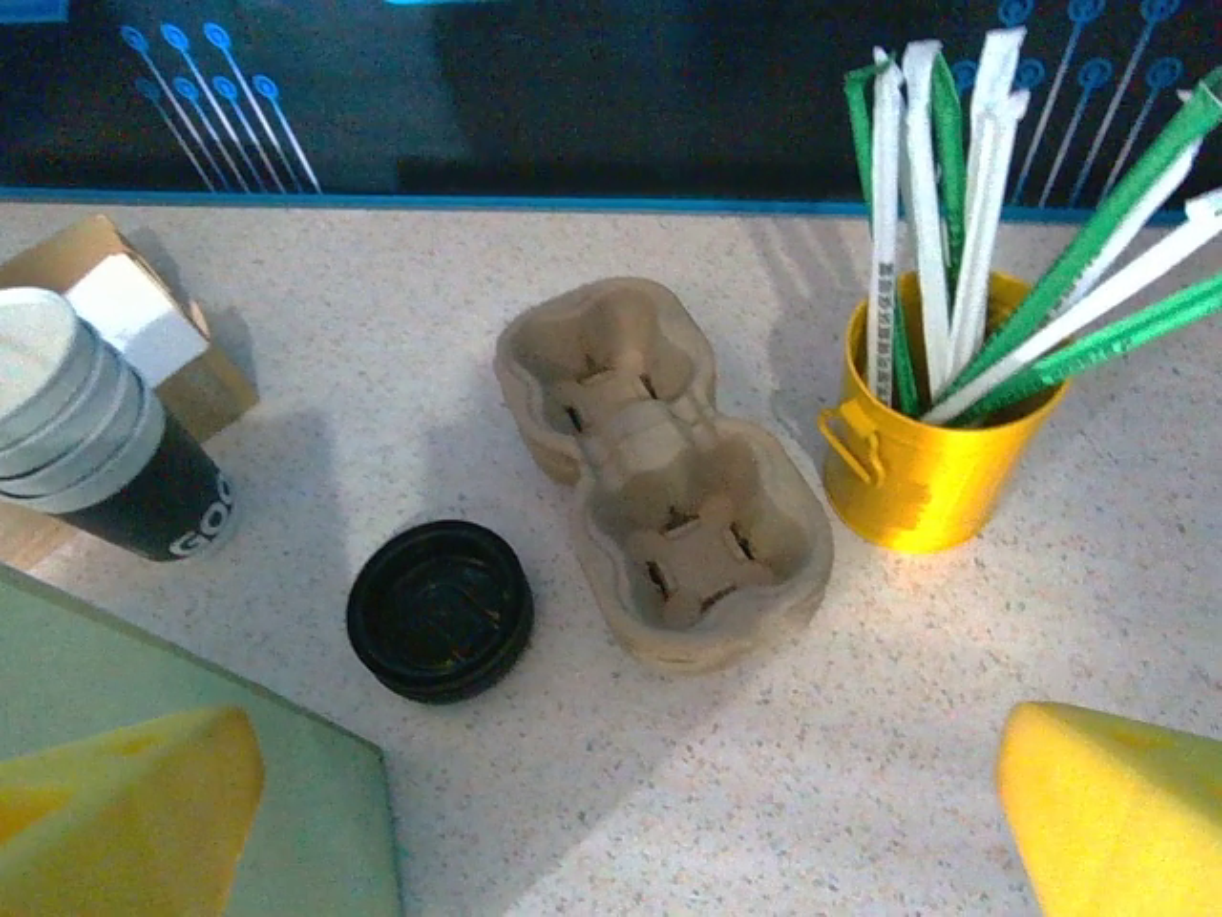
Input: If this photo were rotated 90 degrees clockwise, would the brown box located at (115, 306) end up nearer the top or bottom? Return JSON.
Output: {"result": "top"}
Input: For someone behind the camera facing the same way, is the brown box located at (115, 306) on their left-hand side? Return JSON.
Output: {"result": "yes"}
